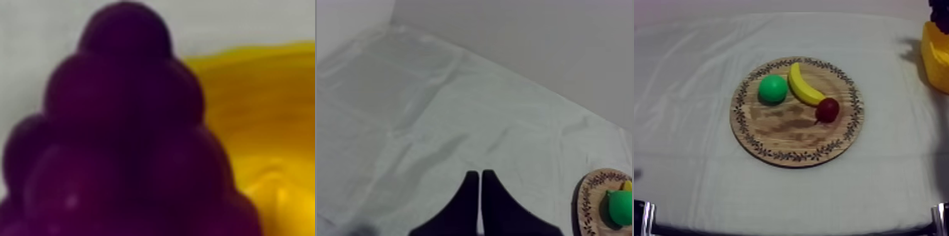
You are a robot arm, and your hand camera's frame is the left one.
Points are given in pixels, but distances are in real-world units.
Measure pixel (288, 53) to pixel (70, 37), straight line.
My estimate is 14.1 centimetres.
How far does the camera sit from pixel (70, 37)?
Somewhere near 30.0 centimetres.
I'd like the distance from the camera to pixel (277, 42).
Pixel (277, 42) sits about 30.4 centimetres away.
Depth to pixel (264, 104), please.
Around 22.3 centimetres.
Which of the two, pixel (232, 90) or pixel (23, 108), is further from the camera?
The farther one is pixel (23, 108).
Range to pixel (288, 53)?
I'd say 19.0 centimetres.
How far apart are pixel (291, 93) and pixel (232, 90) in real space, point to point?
~2.4 centimetres
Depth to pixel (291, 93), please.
Roughly 21.5 centimetres.
